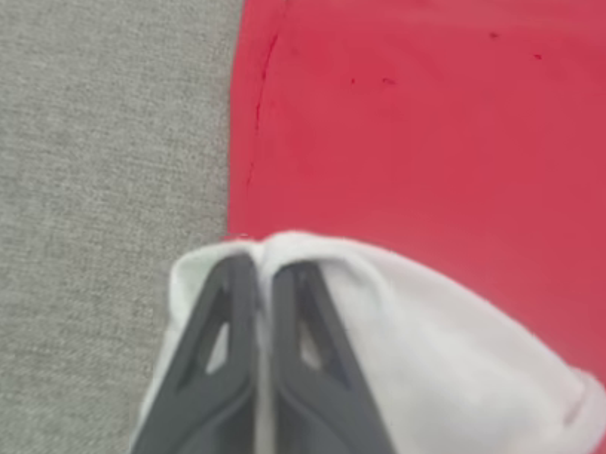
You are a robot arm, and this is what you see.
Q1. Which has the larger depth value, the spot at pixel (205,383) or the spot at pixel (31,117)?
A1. The spot at pixel (31,117)

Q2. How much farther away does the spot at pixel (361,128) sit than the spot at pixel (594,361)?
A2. Around 4.8 centimetres

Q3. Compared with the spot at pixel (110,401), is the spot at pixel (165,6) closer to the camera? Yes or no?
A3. No

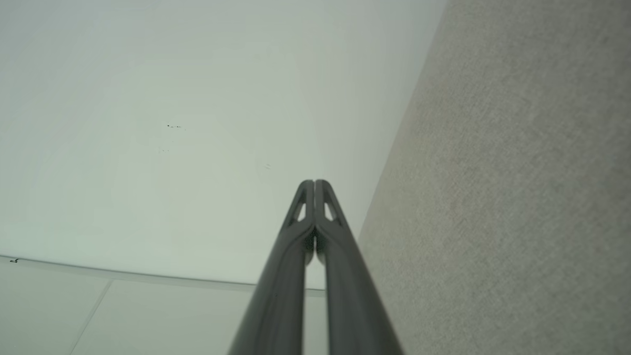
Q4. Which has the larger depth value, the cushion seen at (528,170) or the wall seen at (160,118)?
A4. The wall

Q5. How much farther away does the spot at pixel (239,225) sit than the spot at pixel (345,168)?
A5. Around 14.8 centimetres

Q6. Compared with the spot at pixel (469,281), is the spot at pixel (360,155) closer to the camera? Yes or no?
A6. No

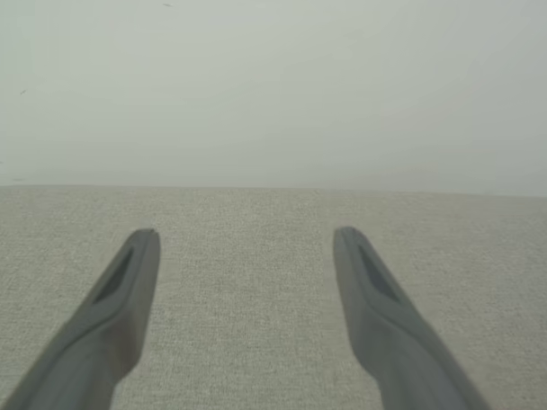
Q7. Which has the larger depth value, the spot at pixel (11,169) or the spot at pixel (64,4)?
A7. The spot at pixel (11,169)

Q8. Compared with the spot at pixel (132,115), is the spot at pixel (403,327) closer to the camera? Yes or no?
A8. Yes

